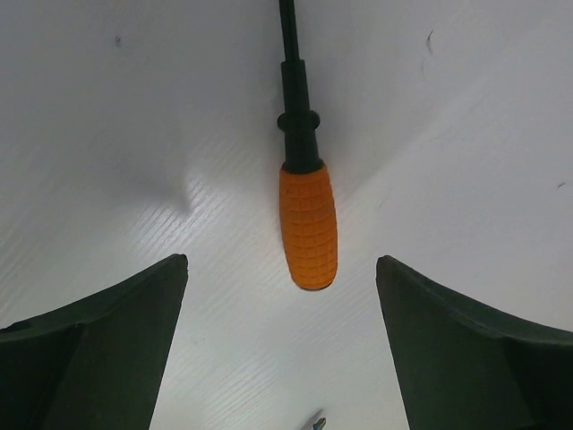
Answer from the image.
[INFO] viewer distance to the screwdriver seen at (308,223): 15.4 centimetres
[INFO] estimated 3D distance, the screwdriver seen at (308,223) to the spot at (419,285): 5.9 centimetres
[INFO] the spot at (458,216) observed depth: 19.8 centimetres
[INFO] farther item, the spot at (495,133) vs the spot at (291,202): the spot at (495,133)
[INFO] viewer distance to the spot at (463,233): 20.5 centimetres
[INFO] the spot at (344,304) depth: 21.7 centimetres
[INFO] front-most of the spot at (419,285), the spot at (201,50): the spot at (419,285)
